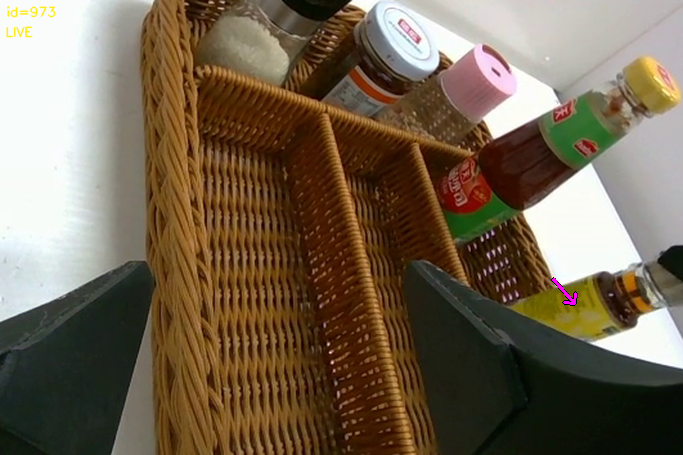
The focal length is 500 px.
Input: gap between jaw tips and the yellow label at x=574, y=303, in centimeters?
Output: 22.8 centimetres
